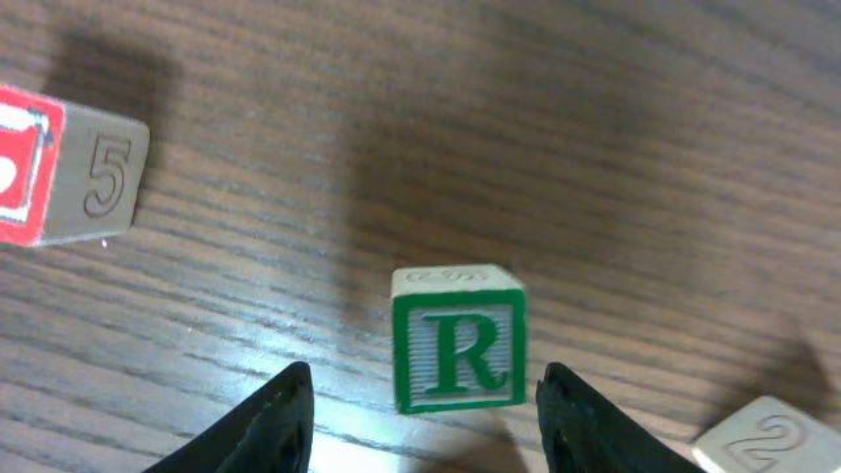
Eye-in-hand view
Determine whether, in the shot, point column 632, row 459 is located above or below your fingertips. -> Below.
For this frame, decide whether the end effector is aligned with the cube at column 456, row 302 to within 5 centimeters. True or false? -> True.
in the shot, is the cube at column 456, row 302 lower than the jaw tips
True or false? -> False.
